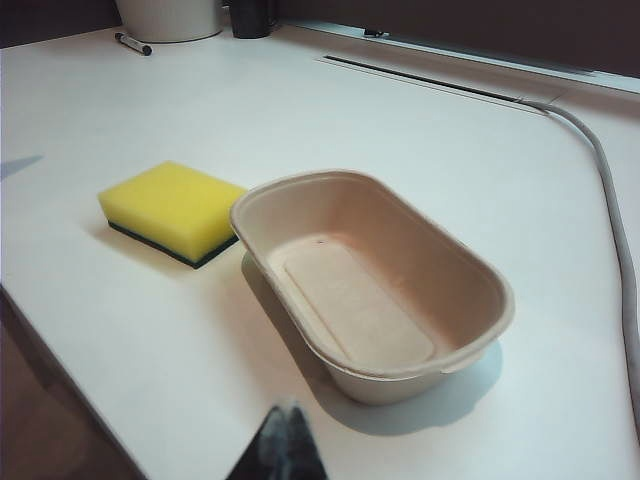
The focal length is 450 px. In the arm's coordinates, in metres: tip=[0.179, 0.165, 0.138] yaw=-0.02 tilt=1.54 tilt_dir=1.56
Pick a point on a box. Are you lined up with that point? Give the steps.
Box: at (372, 283)
Going straight down, the gripper lands: below the picture
Gap right in the picture ≈ 0.030 m
Gap up in the picture ≈ 0.186 m
Picture right, in the arm's axes = (cos(yaw), sin(yaw)) = (cos(-0.02), sin(-0.02)) = (1.000, -0.020)
Picture up, in the arm's axes = (-sin(yaw), cos(yaw)) = (0.020, 1.000)
Move = gap right × picture right + gap up × picture up = 0.030 × (1.000, -0.020) + 0.186 × (0.020, 1.000) = (0.034, 0.185) m
New position = tip + move = (0.179, 0.165) + (0.034, 0.185) = (0.213, 0.350) m
Length of the move = √(0.034² + 0.185²) = 0.188 m
Lined up (within 0.02 m)? 0.188 ≥ 0.02, so no
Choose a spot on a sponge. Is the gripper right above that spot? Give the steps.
Sponge: at (172, 210)
Going straight down, the gripper lands: below the picture
Gap right in the picture ≈ -0.116 m
Gap up in the picture ≈ 0.233 m
Picture right, in the arm's axes = (cos(yaw), sin(yaw)) = (cos(-0.02), sin(-0.02)) = (1.000, -0.020)
Picture up, in the arm's axes = (-sin(yaw), cos(yaw)) = (0.020, 1.000)
Move = gap right × picture right + gap up × picture up = -0.116 × (1.000, -0.020) + 0.233 × (0.020, 1.000) = (-0.111, 0.235) m
New position = tip + move = (0.179, 0.165) + (-0.111, 0.235) = (0.068, 0.400) m
Length of the move = √((-0.111)² + 0.235²) = 0.260 m
Lined up (within 0.02 m)? 0.260 ≥ 0.02, so no
